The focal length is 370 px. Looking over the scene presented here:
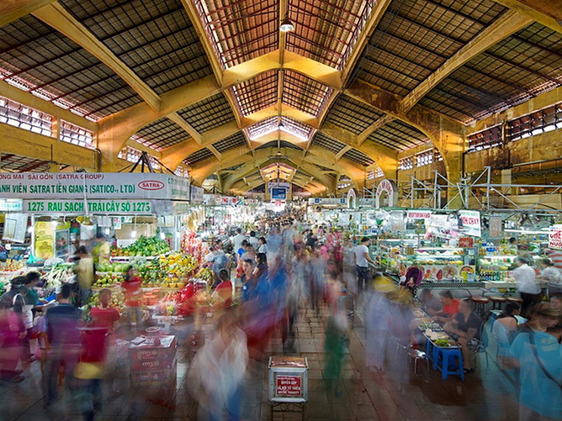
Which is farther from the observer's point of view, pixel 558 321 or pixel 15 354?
pixel 15 354

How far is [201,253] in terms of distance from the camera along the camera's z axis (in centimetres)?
1086

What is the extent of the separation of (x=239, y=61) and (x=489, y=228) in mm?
9635

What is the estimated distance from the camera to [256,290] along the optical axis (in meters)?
5.04

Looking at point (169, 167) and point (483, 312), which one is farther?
point (169, 167)

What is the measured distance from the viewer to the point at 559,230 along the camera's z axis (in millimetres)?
6801

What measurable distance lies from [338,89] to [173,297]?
9155 mm

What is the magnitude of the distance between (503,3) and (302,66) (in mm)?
7060

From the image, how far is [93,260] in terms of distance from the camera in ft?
23.1

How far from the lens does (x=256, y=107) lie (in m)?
18.4

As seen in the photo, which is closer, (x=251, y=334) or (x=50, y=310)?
(x=50, y=310)

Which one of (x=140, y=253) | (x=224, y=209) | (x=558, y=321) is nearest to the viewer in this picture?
(x=558, y=321)

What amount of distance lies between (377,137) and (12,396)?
17010mm

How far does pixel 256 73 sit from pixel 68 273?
28.0 feet

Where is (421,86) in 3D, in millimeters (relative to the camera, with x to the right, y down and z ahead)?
(4371, -3878, 11508)

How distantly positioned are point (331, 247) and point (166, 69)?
24.3ft

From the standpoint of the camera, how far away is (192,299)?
644 centimetres

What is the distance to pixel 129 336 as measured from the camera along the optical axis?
5.34 meters

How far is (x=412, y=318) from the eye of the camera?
5.17m

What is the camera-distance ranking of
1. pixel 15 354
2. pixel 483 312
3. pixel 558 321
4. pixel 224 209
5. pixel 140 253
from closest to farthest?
pixel 558 321 → pixel 15 354 → pixel 483 312 → pixel 140 253 → pixel 224 209

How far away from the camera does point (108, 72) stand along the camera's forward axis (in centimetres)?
968

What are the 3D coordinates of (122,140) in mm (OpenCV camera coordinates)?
(-5356, -2375, 12477)

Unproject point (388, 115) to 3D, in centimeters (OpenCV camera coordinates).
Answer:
(418, -370, 1441)
